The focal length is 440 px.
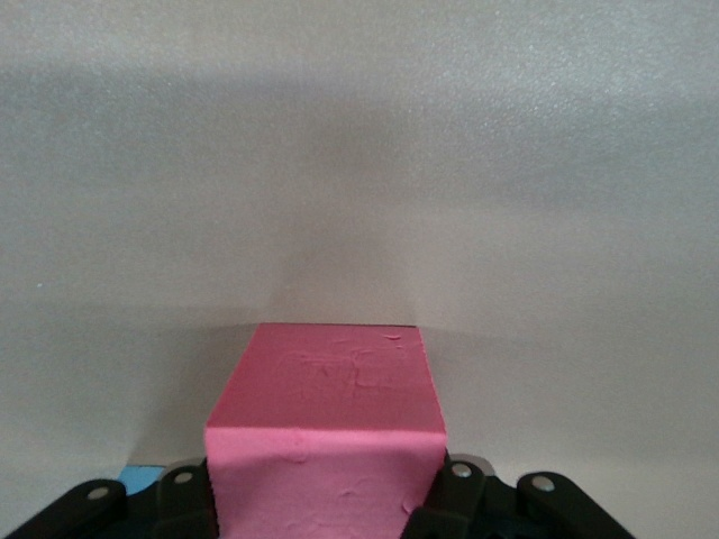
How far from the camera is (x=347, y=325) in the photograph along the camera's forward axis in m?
0.160

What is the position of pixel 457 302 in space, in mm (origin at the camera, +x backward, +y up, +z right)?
(-158, -11, 35)

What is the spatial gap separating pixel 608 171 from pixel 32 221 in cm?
19.2

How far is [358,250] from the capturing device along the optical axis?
150 millimetres

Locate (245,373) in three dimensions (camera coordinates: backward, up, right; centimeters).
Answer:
(-12.5, -3.0, -3.4)

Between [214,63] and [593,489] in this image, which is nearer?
[214,63]

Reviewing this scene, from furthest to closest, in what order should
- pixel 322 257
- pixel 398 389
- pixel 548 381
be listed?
pixel 548 381 > pixel 322 257 > pixel 398 389

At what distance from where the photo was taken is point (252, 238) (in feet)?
0.483

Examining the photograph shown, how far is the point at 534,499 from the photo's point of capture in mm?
100

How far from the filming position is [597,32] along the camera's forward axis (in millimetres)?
127

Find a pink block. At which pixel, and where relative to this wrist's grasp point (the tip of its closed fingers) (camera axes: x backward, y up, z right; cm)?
(320,427), offset (6.0, 2.2, 0.1)

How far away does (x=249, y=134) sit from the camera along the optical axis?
5.32 inches

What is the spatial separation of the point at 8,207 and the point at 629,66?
0.202 meters

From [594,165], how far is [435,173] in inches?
2.07

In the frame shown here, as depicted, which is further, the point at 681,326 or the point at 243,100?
the point at 681,326

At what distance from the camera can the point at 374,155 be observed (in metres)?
0.138

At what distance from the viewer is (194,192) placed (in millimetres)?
141

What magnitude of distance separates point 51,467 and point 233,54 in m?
0.182
